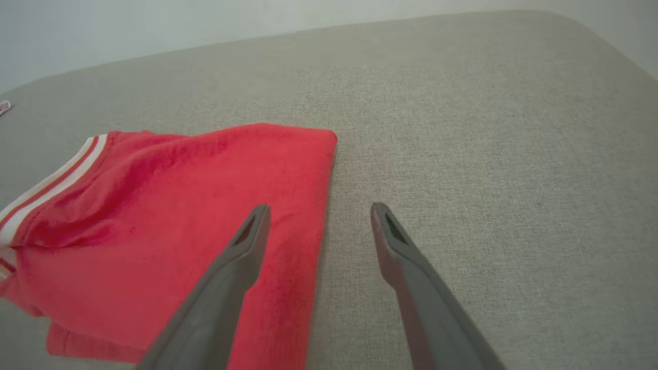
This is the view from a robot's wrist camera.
Is point (48, 144) nearer to the point the photo was taken from than point (553, 201)? Reply YES or NO. Answer: NO
Is point (564, 339) nearer to the point the photo was taken from than point (594, 129)? Reply YES or NO. Answer: YES
What is the distance between the camera and the red cloth near (180, 216)? A rough figure will do. Answer: 18cm
What's the camera depth reading for point (216, 186)? A rough figure will do. Answer: 19cm
Depth of point (458, 172) from the viewer? A rough figure will do. Answer: 19cm
Please tell me the depth of point (150, 236) as seen from the camera. A rough figure will do. Answer: 18cm
